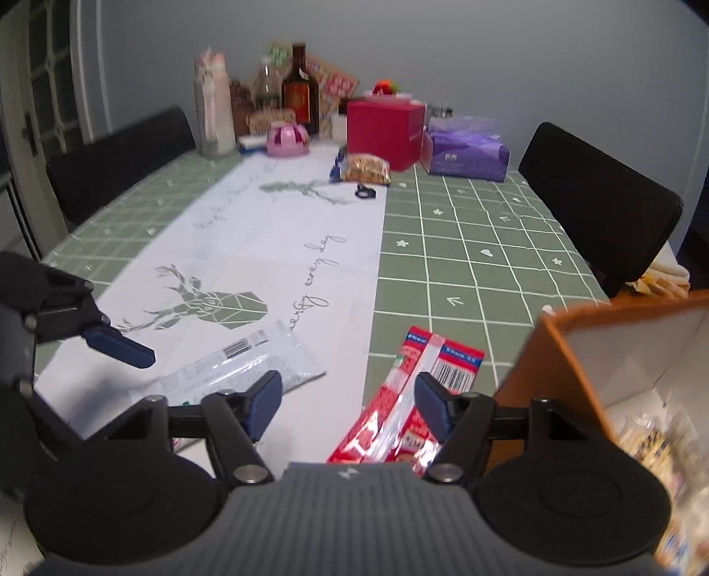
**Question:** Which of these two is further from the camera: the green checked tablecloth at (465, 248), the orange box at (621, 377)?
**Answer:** The green checked tablecloth sits farther back.

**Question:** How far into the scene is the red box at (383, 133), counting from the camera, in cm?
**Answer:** I'd say 52.9 cm.

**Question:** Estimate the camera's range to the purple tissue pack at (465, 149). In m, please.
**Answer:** The purple tissue pack at (465, 149) sits about 0.515 m away.

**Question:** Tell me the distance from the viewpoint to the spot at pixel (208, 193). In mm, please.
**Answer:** Around 495 mm.

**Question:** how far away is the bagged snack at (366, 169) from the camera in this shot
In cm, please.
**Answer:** About 49.3 cm.

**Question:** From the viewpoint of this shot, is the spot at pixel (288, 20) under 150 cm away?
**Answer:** Yep.

